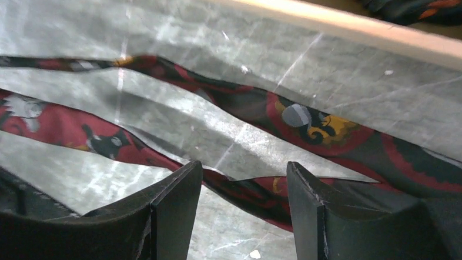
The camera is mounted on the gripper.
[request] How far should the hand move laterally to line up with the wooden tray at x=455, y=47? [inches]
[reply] Close to 3.6 inches right.
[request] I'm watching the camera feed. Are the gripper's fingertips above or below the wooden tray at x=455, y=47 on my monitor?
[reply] In the image, the gripper's fingertips are below the wooden tray at x=455, y=47.
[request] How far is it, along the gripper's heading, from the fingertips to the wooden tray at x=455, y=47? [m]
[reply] Close to 0.015 meters.
